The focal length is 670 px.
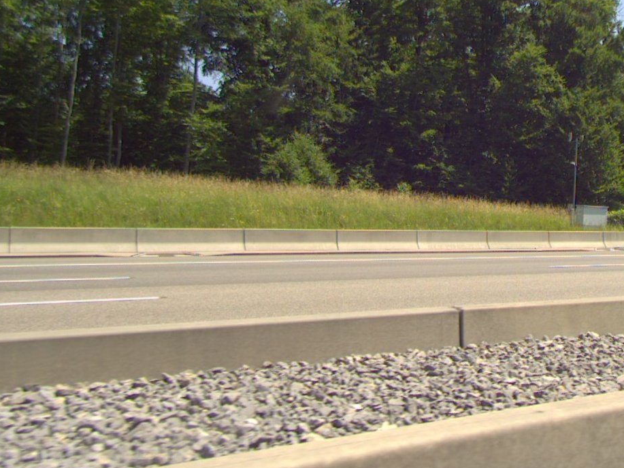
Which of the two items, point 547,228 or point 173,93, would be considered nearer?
point 547,228

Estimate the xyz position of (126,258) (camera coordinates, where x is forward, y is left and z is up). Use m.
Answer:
(18.89, 4.84, -0.61)

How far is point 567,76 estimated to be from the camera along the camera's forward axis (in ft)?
179

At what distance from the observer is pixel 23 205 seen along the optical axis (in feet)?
86.5

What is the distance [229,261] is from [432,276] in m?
5.82

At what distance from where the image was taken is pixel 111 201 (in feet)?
90.6

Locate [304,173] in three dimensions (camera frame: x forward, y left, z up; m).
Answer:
(48.50, 0.43, 4.18)

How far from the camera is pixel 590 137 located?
4728 centimetres

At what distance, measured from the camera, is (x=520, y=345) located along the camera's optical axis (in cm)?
444

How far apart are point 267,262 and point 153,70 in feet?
198

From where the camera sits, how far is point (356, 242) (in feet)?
84.0

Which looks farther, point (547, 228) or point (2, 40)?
point (2, 40)

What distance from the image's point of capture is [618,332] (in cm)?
480

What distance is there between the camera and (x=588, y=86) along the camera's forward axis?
1873 inches

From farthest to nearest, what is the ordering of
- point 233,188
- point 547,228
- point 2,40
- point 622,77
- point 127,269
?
point 2,40 → point 622,77 → point 233,188 → point 547,228 → point 127,269

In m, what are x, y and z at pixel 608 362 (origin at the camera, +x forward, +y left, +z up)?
(3.83, -1.78, -0.75)

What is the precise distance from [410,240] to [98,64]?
5106cm

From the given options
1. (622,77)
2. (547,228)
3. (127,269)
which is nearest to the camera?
(127,269)

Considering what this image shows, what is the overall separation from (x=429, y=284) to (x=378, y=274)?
2.22m

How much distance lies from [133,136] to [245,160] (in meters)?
18.5

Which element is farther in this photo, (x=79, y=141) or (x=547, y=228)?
(x=79, y=141)

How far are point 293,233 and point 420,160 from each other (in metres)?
28.5

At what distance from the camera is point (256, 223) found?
24310mm
